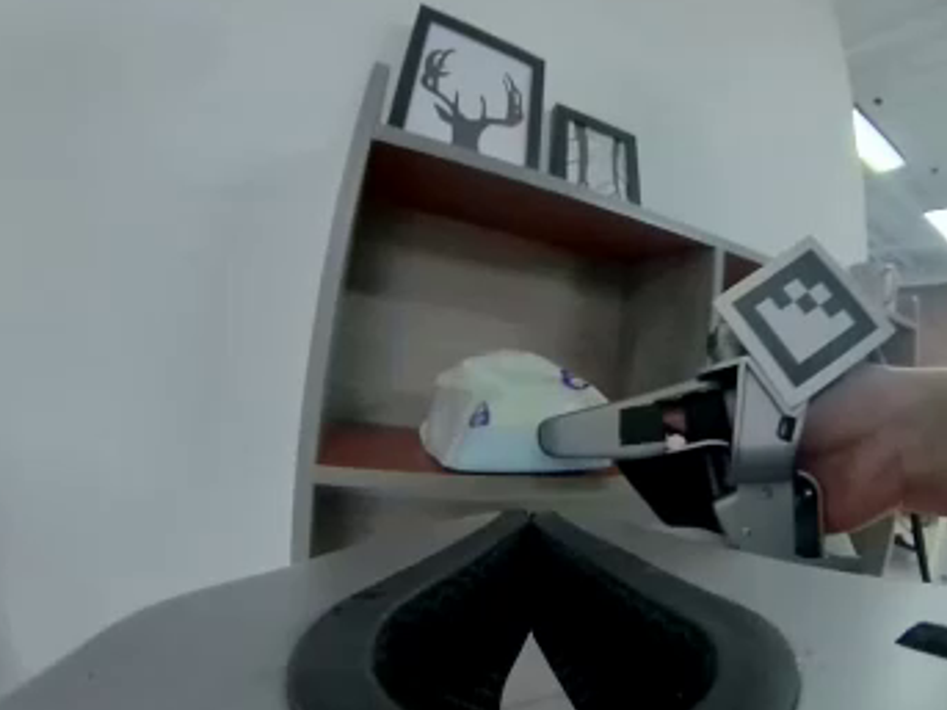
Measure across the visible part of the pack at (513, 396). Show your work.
True size: about 8.6 cm
Opposite edges: (513, 352), (513, 473)
Size in the image = 473 - 352 = 121 px
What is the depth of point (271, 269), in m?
0.329
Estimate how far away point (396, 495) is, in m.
0.353
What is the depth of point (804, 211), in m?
0.636
